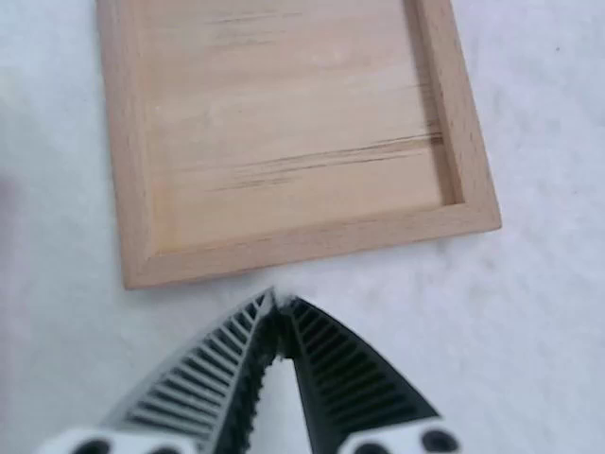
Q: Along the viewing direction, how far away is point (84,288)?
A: 14.5 centimeters
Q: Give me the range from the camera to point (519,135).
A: 14.6 centimeters
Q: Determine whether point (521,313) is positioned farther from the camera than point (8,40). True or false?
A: False
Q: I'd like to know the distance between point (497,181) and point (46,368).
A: 16.2 centimeters
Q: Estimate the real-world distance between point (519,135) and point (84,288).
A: 15.6 centimeters
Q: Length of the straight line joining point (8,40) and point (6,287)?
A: 9.3 centimeters
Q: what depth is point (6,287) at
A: 14.6 centimeters
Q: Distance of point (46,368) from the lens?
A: 14.1 centimeters
